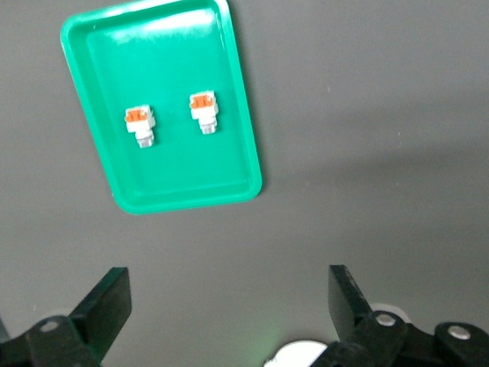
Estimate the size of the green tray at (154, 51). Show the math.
True size ~ 33.1 cm
Opposite edges: (139, 1), (186, 207)
Size in pixels = sqrt((186 - 139)**2 + (207 - 1)**2) = 211 px
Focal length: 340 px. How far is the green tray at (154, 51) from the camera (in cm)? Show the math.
Depth = focal length * true size / size in pixels = 340 * 33.1 / 211 = 53.3 cm
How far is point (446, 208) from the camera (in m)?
0.566
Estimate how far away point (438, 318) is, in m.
0.643
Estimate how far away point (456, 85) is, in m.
0.497
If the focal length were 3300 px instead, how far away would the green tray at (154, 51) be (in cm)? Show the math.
Depth = focal length * true size / size in pixels = 3300 * 33.1 / 211 = 517.7 cm
